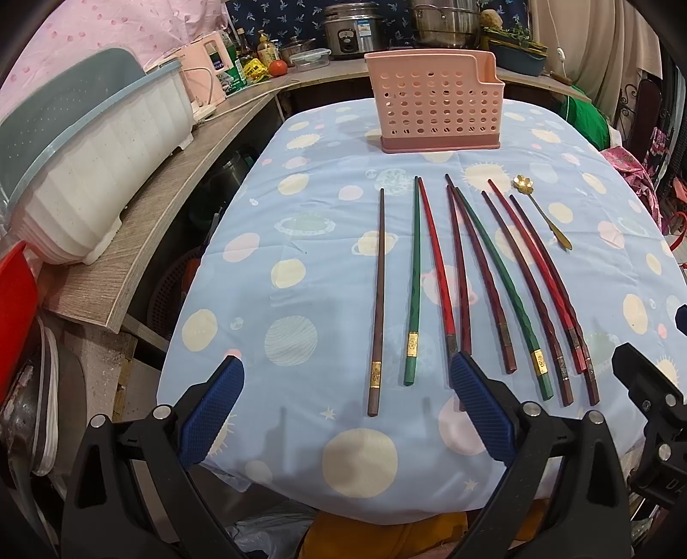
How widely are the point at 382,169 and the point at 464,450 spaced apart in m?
0.318

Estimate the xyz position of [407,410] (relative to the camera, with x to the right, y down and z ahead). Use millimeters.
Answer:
(44, 91, 164)

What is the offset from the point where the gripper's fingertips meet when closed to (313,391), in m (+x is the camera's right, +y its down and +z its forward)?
(-0.023, 0.050, 0.056)

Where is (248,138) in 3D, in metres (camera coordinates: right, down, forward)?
(-0.292, -0.430, 0.688)

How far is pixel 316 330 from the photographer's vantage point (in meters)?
0.215

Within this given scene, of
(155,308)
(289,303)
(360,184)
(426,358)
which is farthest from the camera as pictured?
(155,308)

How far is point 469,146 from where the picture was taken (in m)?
0.320

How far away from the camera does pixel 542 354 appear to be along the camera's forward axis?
15.7 cm

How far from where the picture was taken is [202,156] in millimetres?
343

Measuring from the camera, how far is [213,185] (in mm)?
593

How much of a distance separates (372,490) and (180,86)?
62.1 centimetres

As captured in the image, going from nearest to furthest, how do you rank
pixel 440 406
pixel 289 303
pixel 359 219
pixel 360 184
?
pixel 440 406 < pixel 289 303 < pixel 359 219 < pixel 360 184

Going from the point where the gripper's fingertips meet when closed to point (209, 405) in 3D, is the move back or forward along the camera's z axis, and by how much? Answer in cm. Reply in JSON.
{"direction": "back", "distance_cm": 5.3}

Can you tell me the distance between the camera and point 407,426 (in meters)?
0.158

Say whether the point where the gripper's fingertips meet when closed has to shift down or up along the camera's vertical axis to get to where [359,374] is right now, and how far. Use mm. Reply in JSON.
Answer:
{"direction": "down", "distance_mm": 36}

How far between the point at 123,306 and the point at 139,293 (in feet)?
1.366

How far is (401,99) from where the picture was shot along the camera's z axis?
278 mm

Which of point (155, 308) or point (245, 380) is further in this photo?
point (155, 308)

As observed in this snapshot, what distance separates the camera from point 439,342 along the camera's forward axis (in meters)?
0.187

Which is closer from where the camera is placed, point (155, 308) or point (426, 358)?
point (426, 358)

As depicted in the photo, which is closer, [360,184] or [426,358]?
[426,358]

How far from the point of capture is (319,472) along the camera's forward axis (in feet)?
0.489

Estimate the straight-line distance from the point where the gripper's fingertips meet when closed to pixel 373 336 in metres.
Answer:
0.076

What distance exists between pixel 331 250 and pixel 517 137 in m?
0.373

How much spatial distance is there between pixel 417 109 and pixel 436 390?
1.062 feet

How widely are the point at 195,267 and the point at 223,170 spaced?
0.300m

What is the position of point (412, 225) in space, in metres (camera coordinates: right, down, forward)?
(0.069, -0.055, 0.259)
